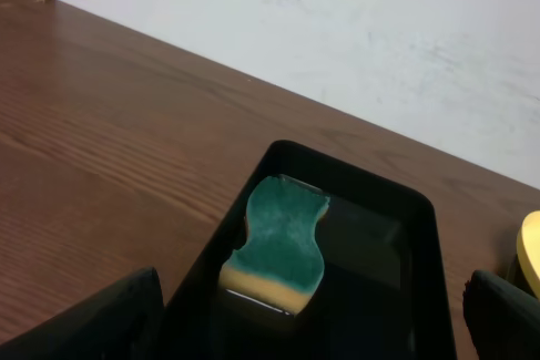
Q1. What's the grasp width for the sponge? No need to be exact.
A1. 6 cm.

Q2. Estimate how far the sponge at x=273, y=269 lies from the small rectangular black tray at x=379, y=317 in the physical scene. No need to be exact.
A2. 10 cm.

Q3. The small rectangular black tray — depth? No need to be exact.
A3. 29 cm.

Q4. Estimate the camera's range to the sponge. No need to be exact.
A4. 26 cm.

